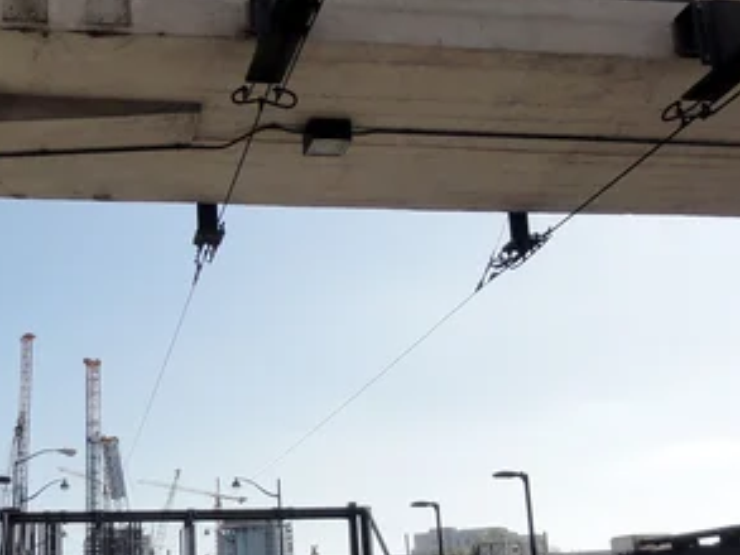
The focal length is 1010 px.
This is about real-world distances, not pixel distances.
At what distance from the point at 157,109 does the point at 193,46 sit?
0.88 m

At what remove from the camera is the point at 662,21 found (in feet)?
22.2

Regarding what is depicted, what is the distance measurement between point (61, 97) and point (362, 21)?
2.01 meters

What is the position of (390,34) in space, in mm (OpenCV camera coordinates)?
(99, -1427, 6129)

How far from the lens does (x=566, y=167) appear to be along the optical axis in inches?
329

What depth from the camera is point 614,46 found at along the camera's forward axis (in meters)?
6.59

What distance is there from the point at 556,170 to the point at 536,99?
1463 mm

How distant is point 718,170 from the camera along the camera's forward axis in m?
8.64

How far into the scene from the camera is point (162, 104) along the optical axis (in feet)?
21.8

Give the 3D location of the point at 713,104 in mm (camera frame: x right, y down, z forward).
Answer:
(2223, -1126, 7182)

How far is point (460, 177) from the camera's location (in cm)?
841

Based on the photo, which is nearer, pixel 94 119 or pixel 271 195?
pixel 94 119

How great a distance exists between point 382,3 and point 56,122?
2220mm

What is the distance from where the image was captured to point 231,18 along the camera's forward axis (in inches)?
232

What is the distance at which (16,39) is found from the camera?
562 cm

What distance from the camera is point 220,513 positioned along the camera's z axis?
156 ft

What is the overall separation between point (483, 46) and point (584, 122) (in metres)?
1.47

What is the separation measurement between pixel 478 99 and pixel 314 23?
1427 mm

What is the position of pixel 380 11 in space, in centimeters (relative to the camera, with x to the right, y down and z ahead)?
(4, -157, 616)

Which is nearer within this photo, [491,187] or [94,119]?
[94,119]

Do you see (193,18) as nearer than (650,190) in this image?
Yes
